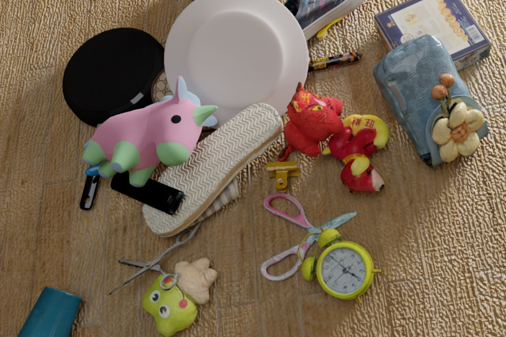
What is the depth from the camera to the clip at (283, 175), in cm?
90.7
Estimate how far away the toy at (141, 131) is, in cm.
91.6
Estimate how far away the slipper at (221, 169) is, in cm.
91.8
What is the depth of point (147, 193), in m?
0.899
